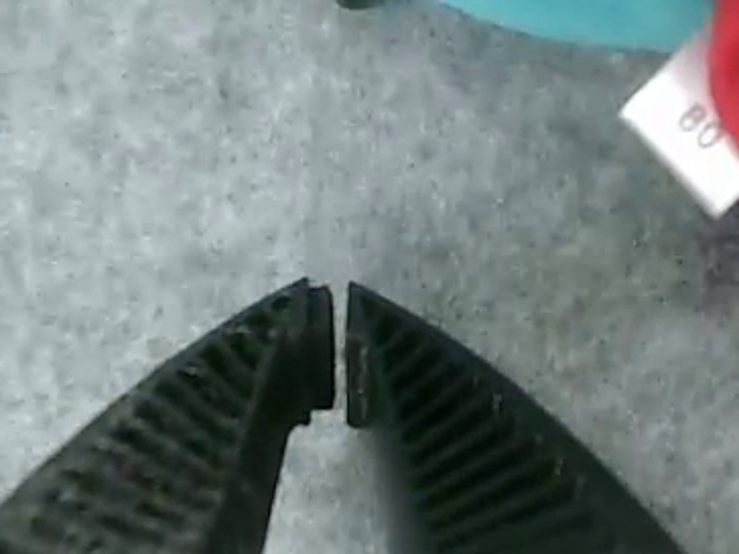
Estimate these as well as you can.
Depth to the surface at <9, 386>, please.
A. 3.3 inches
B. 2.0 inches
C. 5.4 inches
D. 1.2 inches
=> C
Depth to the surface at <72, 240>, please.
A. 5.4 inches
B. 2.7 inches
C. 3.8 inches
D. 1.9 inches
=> A
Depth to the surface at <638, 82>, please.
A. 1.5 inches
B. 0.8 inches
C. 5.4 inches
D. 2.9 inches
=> C
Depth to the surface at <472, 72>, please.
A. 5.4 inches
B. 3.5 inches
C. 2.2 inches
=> A
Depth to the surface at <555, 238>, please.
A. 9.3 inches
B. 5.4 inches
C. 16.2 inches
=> B
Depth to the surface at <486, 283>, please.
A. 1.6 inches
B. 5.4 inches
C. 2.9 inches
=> B
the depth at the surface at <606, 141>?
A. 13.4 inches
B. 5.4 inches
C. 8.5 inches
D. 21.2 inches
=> B
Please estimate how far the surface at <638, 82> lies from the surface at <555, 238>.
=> 1.1 inches.
